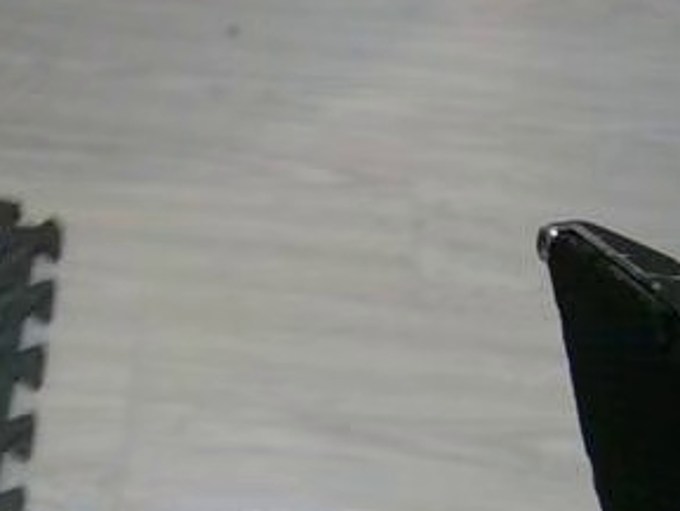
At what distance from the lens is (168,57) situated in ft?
2.907

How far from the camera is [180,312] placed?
2.640 feet

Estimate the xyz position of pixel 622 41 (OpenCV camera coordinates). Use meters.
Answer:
(0.284, -0.220, 1.004)

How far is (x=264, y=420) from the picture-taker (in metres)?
0.787

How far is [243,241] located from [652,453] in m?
0.755

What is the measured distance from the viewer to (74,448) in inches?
29.17

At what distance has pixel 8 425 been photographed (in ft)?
2.390

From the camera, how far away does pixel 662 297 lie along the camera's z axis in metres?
0.090

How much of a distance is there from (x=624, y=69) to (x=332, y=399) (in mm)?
456

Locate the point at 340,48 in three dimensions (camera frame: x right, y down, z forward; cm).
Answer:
(-0.1, -20.3, 93.1)

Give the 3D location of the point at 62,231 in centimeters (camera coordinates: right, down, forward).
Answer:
(-23.8, -2.0, 80.4)

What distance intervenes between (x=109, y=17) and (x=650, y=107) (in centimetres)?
53.4

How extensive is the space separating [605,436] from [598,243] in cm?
1.9

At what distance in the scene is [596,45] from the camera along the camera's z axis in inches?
39.14

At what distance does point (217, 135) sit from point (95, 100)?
0.118 m

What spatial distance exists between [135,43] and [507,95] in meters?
0.363

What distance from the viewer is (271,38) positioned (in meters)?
0.918

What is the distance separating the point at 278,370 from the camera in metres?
0.805
